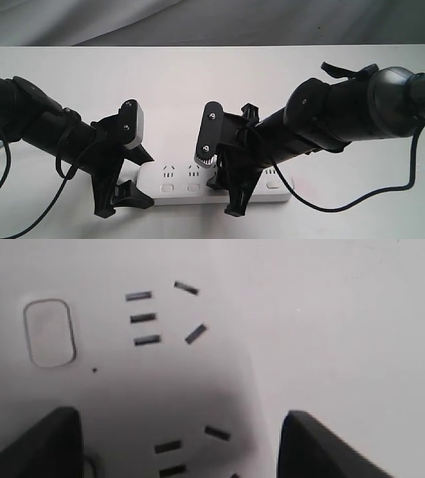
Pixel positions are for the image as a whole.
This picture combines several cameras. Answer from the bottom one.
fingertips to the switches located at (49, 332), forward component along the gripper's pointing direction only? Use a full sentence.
The along-axis distance from the fingertips to the switches located at (49, 332) works out to 1.8 cm.
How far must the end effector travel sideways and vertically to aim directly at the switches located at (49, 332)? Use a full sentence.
You point straight at the switches located at (49, 332) after moving 3.3 cm to the left and 2.9 cm up.
